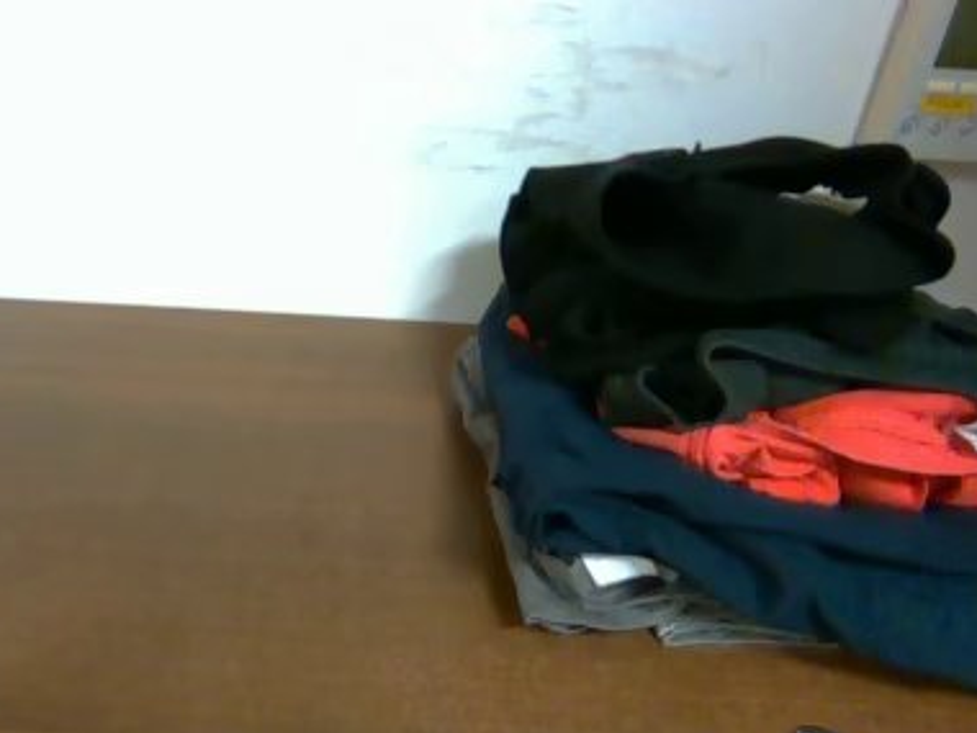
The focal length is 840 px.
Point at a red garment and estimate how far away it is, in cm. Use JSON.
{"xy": [862, 446], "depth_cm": 34.5}
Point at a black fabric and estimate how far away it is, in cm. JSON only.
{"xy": [726, 371], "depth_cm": 35.0}
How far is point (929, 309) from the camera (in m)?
0.366
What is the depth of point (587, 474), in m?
0.344
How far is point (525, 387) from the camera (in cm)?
42.4
